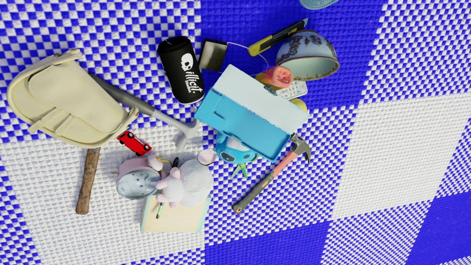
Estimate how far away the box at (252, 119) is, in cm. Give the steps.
Edges: (209, 89), (289, 139)
Real span across the line of sight ≈ 23.6 cm
Span in the image = √((289 - 209)² + (139 - 89)²) = 94 px
Focal length ≈ 340 px
Depth = focal length · real span / span in the image = 340 · 23.6 / 94 = 85.4 cm
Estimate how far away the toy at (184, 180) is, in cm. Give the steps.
Edges: (155, 183), (213, 183)
Real span across the line of sight ≈ 16.1 cm
Span in the image = 213 - 155 = 58 px
Depth = focal length · real span / span in the image = 340 · 16.1 / 58 = 94.4 cm
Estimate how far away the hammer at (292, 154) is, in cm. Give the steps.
Edges: (301, 138), (239, 213)
Real span across the line of sight ≈ 31.6 cm
Span in the image = √((301 - 239)² + (213 - 138)²) = 97 px
Depth = focal length · real span / span in the image = 340 · 31.6 / 97 = 110.8 cm
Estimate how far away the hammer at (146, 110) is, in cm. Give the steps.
Edges: (89, 73), (184, 147)
Real span across the line of sight ≈ 30.3 cm
Span in the image = √((184 - 89)² + (147 - 73)²) = 120 px
Depth = focal length · real span / span in the image = 340 · 30.3 / 120 = 85.8 cm
